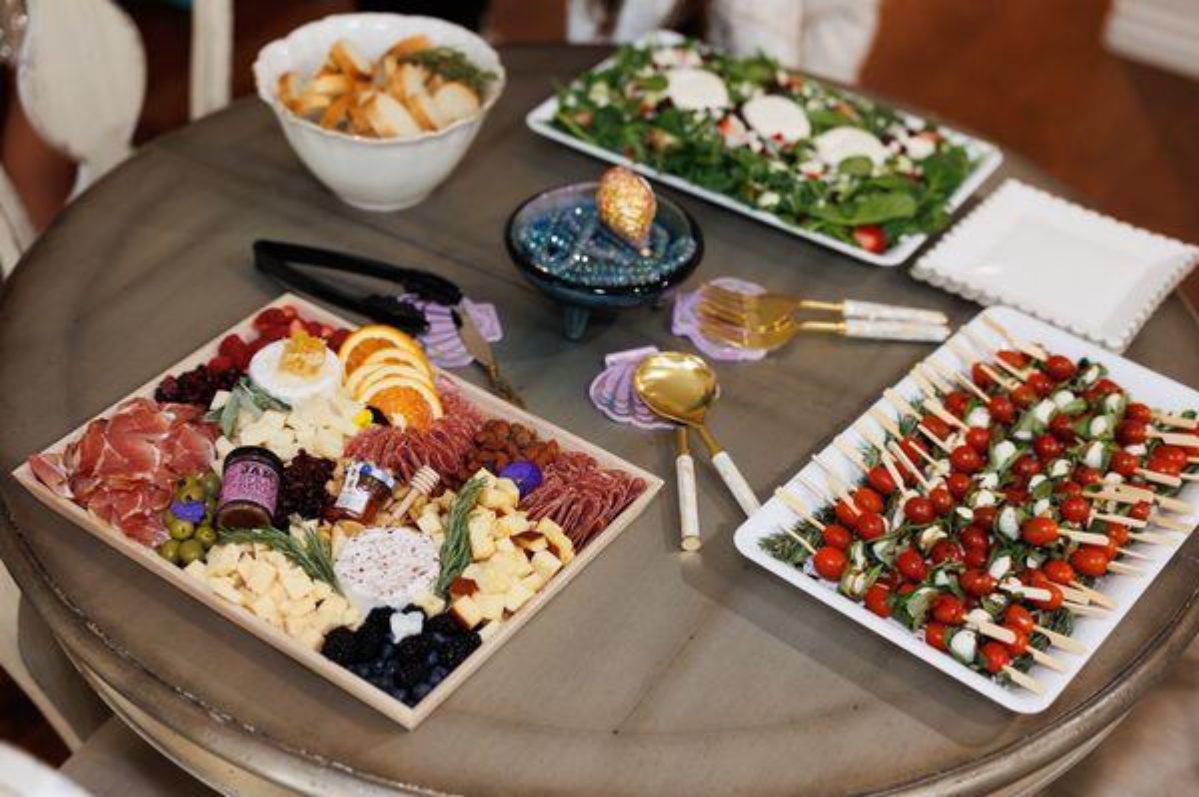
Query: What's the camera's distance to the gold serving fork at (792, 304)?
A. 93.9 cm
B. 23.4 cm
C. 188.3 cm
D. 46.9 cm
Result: C
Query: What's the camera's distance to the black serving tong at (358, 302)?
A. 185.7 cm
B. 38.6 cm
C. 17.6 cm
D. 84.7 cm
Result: A
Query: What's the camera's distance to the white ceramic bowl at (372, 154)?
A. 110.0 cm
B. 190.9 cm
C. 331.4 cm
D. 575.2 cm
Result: B
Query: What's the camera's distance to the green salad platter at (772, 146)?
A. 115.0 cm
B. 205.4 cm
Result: B
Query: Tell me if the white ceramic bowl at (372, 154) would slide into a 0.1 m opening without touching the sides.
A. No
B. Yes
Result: A
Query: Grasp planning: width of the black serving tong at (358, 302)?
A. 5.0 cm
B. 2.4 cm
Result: A
